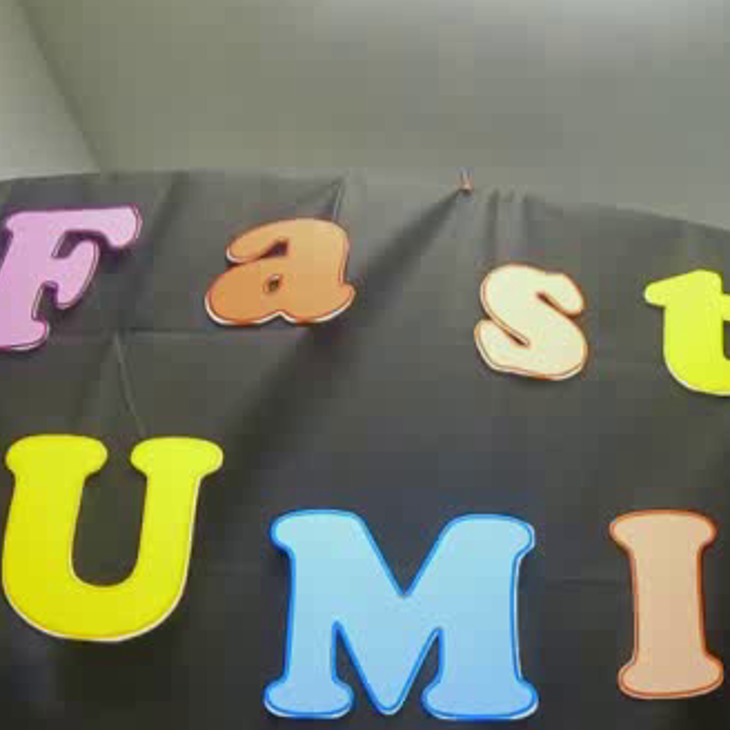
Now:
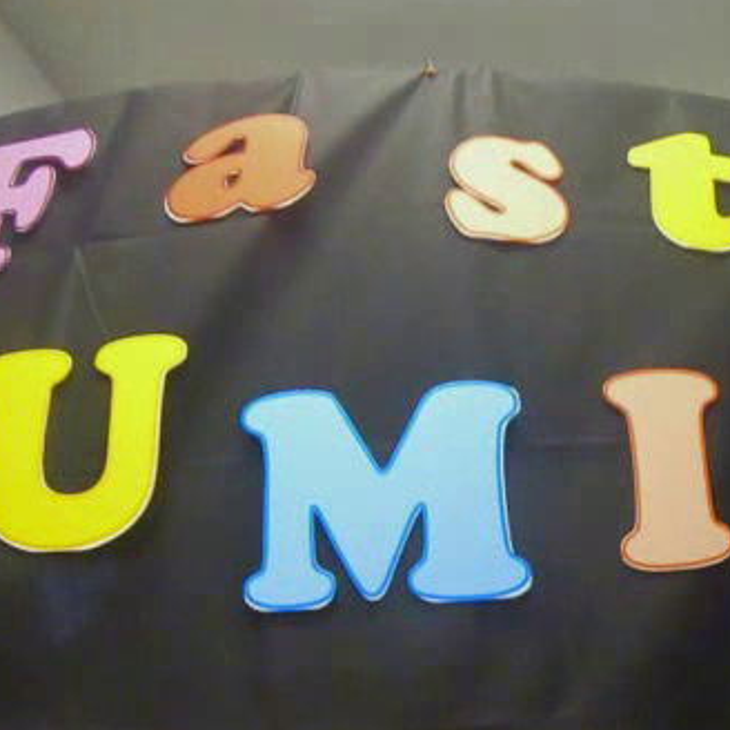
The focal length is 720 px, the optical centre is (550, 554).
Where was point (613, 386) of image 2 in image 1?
[619, 525]
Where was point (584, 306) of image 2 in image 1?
[596, 444]
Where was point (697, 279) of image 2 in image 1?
[702, 422]
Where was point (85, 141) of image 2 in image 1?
[130, 220]
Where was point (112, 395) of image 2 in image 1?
[146, 493]
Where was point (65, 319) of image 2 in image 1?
[102, 408]
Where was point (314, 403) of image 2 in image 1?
[342, 524]
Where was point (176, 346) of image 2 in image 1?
[212, 453]
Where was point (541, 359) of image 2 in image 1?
[555, 495]
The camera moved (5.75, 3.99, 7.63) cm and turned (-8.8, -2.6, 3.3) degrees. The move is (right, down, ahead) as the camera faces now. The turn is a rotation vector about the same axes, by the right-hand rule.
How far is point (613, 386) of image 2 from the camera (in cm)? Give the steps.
Same point in image 1: (619, 525)
Lens distortion: too large to triangulate
Depth by eye ≈ 96.1 cm
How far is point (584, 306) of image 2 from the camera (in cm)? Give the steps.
Same point in image 1: (596, 444)
Lens distortion: too large to triangulate
Depth by eye ≈ 97.5 cm
